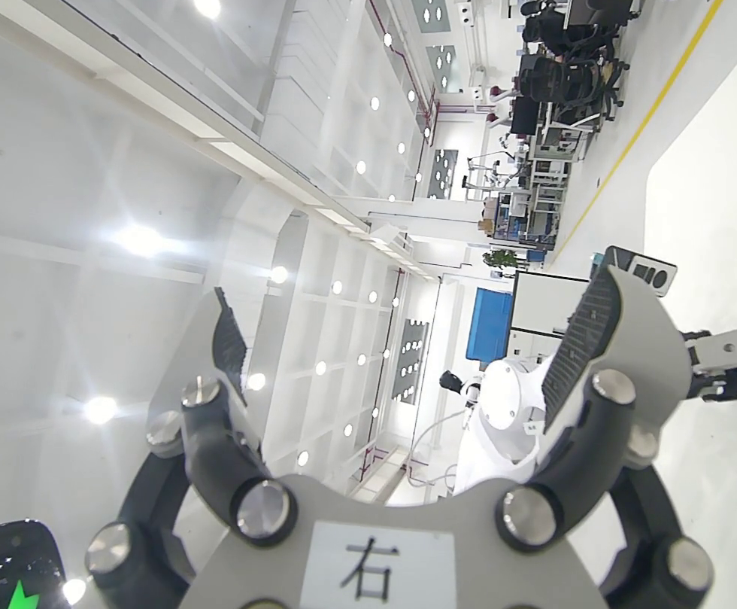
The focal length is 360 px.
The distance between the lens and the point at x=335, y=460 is 7266 millimetres.
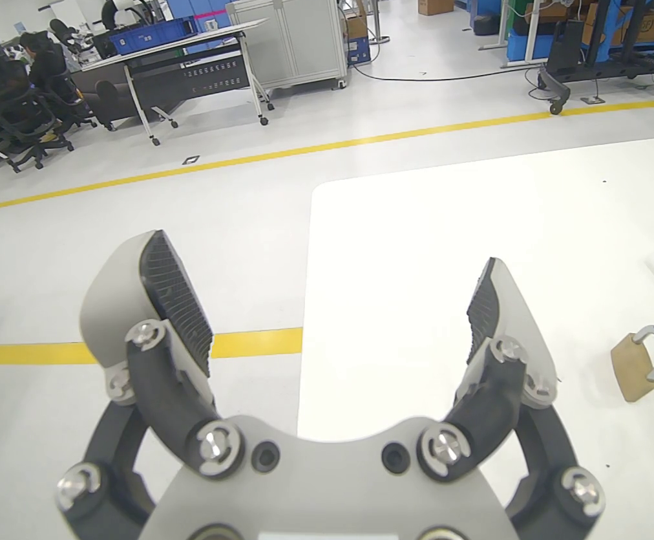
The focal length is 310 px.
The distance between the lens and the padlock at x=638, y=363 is 222 millimetres.
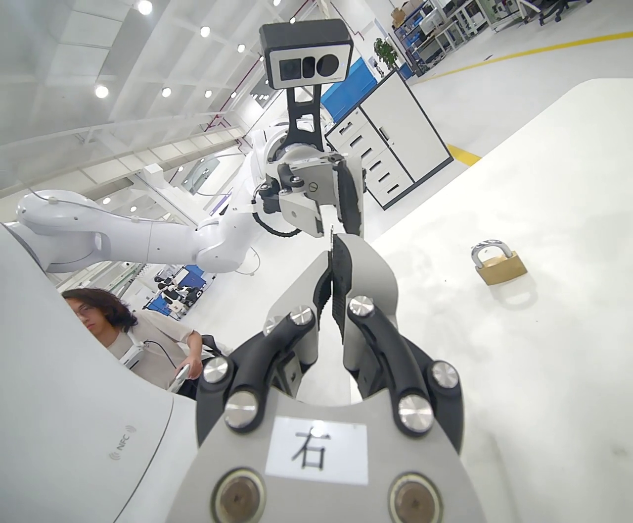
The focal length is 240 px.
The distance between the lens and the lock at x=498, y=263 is 256 millimetres.
